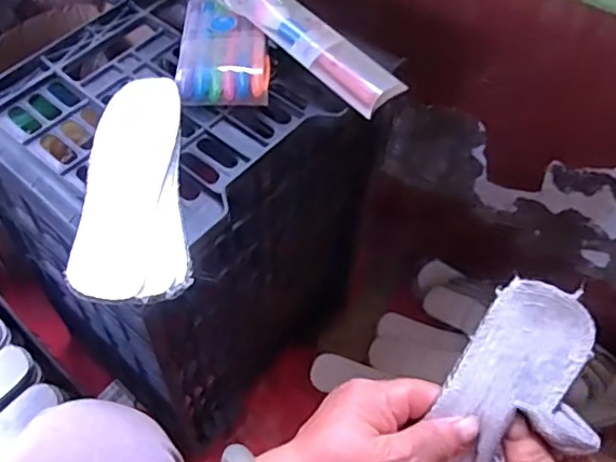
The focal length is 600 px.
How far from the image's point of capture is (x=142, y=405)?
0.827 meters

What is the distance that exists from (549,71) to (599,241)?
233 millimetres

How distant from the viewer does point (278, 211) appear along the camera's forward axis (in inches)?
22.63

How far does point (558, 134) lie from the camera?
70.2 centimetres

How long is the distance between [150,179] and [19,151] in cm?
13.3

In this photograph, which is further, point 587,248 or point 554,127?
point 587,248

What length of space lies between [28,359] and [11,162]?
32.2 cm

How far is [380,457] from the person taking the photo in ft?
1.027

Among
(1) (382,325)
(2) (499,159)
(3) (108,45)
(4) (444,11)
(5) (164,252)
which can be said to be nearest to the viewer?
(5) (164,252)

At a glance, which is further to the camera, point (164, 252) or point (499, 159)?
point (499, 159)

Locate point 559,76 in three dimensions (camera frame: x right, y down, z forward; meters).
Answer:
(0.247, -0.157, 0.654)

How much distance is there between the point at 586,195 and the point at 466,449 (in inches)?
19.17

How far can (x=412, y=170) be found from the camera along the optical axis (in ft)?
2.855

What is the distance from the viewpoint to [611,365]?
2.715 feet

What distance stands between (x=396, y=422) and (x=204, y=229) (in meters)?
0.199

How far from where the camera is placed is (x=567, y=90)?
66.0 centimetres

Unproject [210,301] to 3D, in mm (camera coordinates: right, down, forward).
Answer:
(-96, 68, 575)

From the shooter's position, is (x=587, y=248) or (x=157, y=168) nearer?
(x=157, y=168)

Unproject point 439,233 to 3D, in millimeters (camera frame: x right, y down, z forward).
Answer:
(184, 3, 917)

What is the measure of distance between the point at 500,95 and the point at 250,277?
0.343 meters

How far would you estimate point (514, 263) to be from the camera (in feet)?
2.851

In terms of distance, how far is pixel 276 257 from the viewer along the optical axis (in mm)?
639

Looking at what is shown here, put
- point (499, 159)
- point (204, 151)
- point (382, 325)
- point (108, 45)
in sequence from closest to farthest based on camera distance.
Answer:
point (204, 151)
point (108, 45)
point (499, 159)
point (382, 325)
